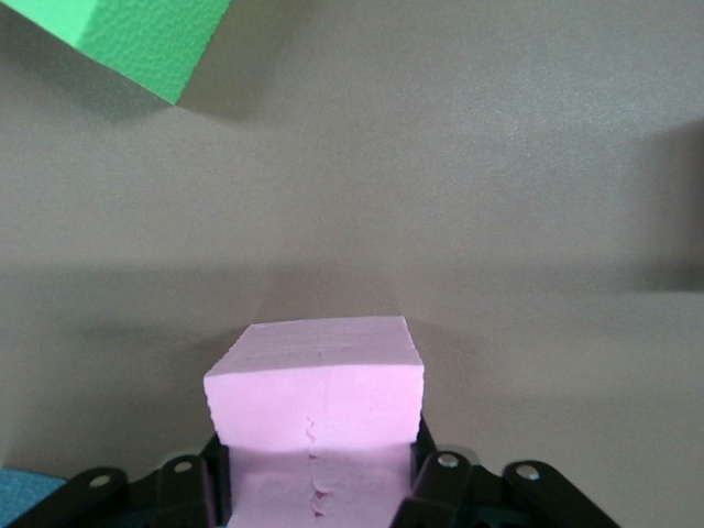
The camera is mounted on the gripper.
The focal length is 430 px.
distance the pink block @ (316,397) and the point at (398,105)
A) 4.5 in
B) 2.6 in
A)
distance the point at (491,156) and the point at (683,333)
A) 3.0 in
B) 4.4 in
C) 6.6 in
B)
distance the point at (57,81) and the point at (57,503)
A) 6.0 in
B) 12.1 in
A)
distance the point at (645,24) and the point at (178,30)
A) 4.5 in
B) 6.8 in
B)
Work out which of the pink block @ (316,397) and the point at (683,333) is closer to the camera.
A) the point at (683,333)
B) the pink block @ (316,397)
B)
At what distance from the camera does the point at (57,503) appear?
A) 1.9 in
B) 3.8 in
B)
Which one is more in the foreground, the point at (178,30) or the point at (57,81)?
A) the point at (178,30)
B) the point at (57,81)
A)
What distance separates the point at (491,156) from the camera?
A) 15.6 in
B) 10.2 in
C) 4.3 in
D) 6.7 in
D)
